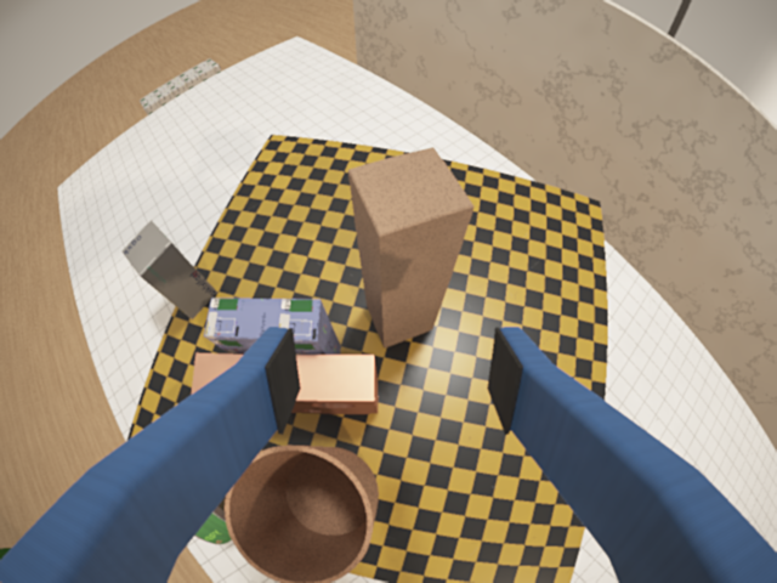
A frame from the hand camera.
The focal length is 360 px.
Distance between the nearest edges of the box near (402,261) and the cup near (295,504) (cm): 10
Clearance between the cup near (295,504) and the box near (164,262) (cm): 17
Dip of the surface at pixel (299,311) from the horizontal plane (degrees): 0
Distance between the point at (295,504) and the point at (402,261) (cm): 22
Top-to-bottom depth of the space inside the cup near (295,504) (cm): 11
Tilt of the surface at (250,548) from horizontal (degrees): 89
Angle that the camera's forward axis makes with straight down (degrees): 25
